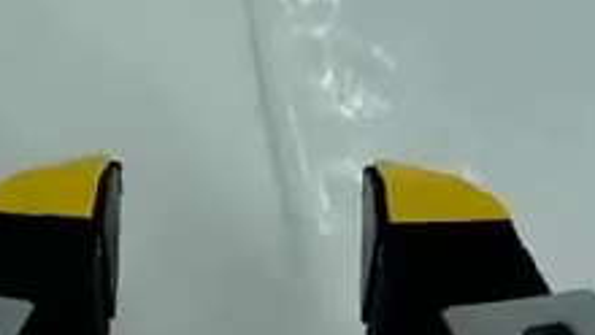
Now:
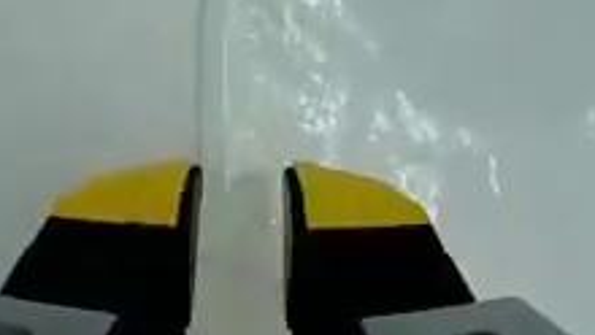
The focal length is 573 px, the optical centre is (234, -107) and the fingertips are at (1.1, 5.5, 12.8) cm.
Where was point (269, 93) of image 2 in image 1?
[329, 133]
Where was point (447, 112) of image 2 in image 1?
[479, 122]
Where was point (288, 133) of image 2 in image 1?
[354, 164]
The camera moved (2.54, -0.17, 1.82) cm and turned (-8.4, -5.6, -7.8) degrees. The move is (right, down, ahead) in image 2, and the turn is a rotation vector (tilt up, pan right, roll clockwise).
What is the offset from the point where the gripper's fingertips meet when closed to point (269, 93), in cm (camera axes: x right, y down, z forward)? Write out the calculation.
Match in image 1: (329, 133)
Lens distortion: significant, but it mostly cancels in the depth
Corrected for the turn = (329, 133) rotated by (8.4, 5.6, 7.8) degrees = (354, 57)
Parallax in x = 354 − 269 = 85 px
Pixels from centre = 354 − 234 = 120 px
Depth = (focal length × move right − pixels from centre × move ahead) / parallax = (573 × 2.54 − 120 × 1.82) / 85 = (1455.42 − 218.4) / 85 = 1237.02 / 85 = 14.6 cm
Right of the camera ≈ 0.9 cm
Down from the camera ≈ 5.3 cm
From the fingertips = (right, down, depth) − fingertips = (0.9, 5.3, 14.6) − (1.1, 5.5, 12.8) = (-0.2, -0.2, 1.8) cm
Between the fingers? no
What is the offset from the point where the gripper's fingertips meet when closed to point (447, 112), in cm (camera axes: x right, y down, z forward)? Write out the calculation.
Match in image 1: (479, 122)
Lens distortion: too large to triangulate
Depth ≈ 14.5 cm
Right of the camera ≈ 6.0 cm
Down from the camera ≈ 6.2 cm
From the fingertips = (right, down, depth) − fingertips = (6.0, 6.2, 14.5) − (1.1, 5.5, 12.8) = (4.9, 0.7, 1.7) cm
Between the fingers? no
